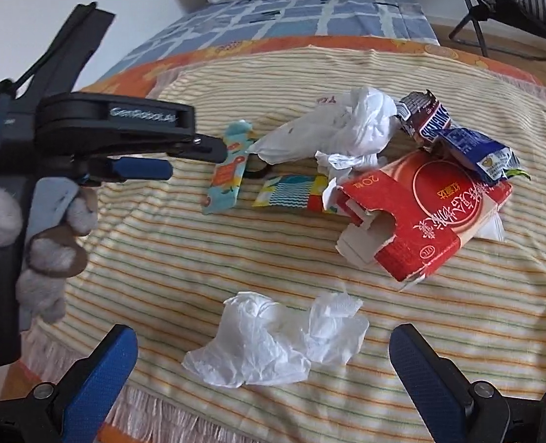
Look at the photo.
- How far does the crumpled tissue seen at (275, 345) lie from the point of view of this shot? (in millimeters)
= 145
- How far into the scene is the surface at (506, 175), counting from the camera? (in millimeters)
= 186
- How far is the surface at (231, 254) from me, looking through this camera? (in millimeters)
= 221
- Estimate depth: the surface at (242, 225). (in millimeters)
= 236
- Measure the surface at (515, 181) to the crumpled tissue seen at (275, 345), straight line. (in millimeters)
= 252
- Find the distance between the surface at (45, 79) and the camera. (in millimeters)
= 103
